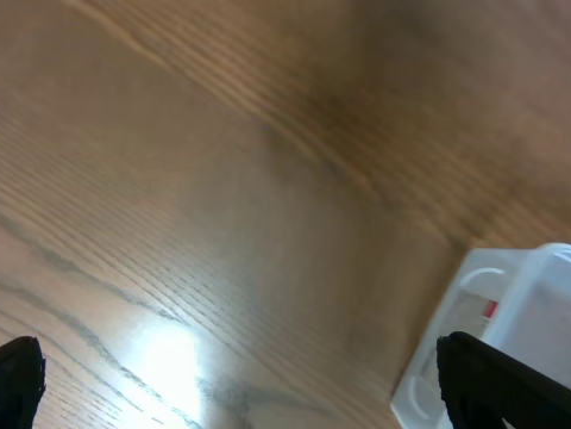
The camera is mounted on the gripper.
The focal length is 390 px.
lateral delta fingertips to the container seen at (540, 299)
Answer: 25.6 cm to the right
Quick check: fingertips to the container, along the approach axis, how far?
Answer: 20.3 cm
